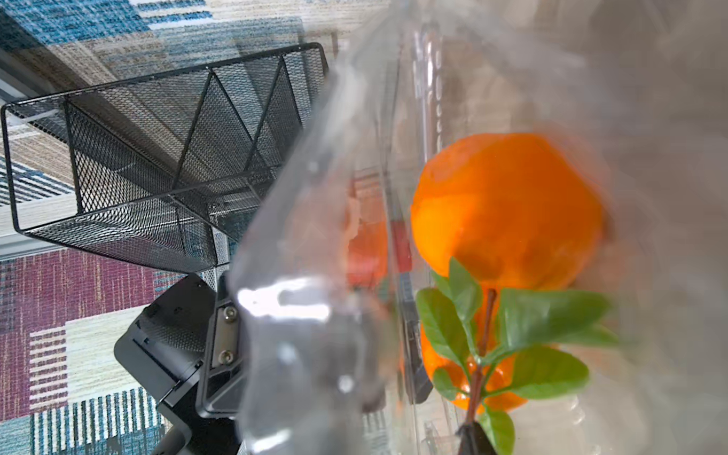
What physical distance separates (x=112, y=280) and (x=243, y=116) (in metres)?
0.485

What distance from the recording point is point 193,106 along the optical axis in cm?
48.1

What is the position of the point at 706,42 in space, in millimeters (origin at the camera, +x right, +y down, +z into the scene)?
(83, -42, 78)

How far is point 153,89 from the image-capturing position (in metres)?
0.408

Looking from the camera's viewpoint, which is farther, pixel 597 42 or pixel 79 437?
pixel 79 437

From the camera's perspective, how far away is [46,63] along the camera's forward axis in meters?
0.394

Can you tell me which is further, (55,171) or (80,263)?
(80,263)

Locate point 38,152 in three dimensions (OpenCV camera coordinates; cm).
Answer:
(-40.9, -8.8, 51.3)

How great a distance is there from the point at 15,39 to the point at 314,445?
16.71 inches

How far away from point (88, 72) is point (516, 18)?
442 millimetres

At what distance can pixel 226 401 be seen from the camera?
6.85 inches

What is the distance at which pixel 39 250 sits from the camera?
76.6 cm

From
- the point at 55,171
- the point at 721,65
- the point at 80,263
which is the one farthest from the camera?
the point at 80,263

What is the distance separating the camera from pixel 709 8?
0.076 m

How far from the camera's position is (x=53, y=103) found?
1.271 ft

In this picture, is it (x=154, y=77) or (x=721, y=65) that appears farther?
(x=154, y=77)

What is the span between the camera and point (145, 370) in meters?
0.278

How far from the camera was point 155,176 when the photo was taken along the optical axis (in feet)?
1.777

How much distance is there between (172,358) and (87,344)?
0.606 meters

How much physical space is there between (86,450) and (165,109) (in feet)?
1.962

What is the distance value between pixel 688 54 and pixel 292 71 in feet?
1.295

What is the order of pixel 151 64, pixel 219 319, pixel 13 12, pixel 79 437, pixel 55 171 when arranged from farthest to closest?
pixel 79 437, pixel 55 171, pixel 151 64, pixel 13 12, pixel 219 319

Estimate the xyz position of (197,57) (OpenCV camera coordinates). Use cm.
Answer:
(-17.9, -17.3, 42.1)
